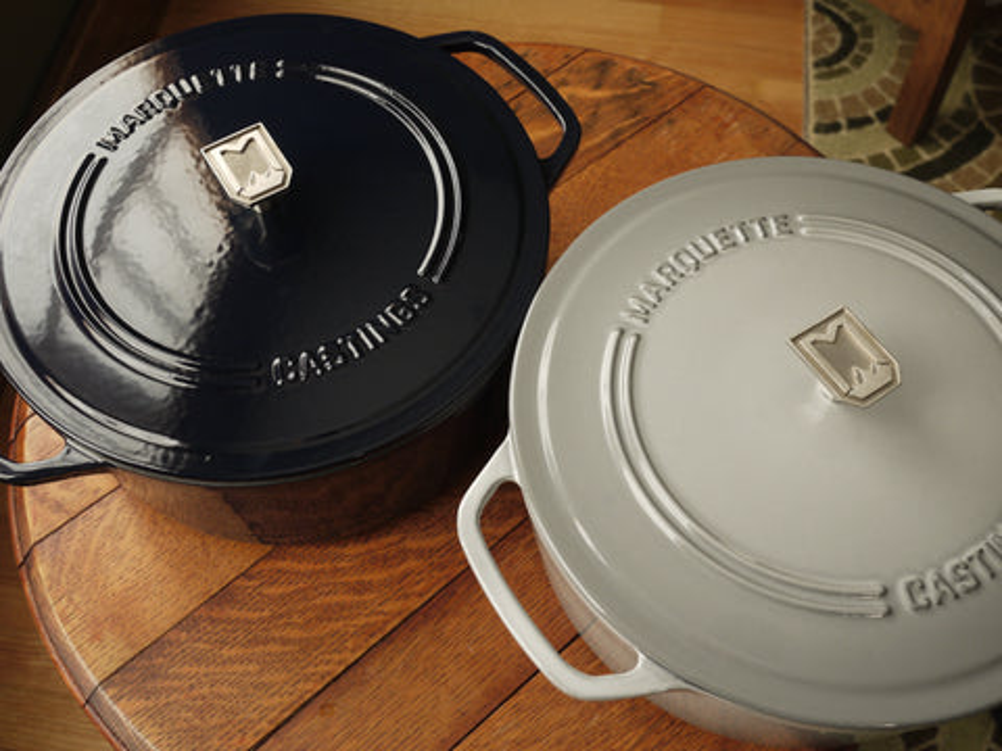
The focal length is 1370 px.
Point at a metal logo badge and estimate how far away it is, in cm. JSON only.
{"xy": [848, 359], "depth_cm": 62.3}
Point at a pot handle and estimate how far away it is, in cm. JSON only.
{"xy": [525, 622], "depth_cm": 67.3}
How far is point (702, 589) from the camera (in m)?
0.629
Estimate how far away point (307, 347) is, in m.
0.714
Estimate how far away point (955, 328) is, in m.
0.671
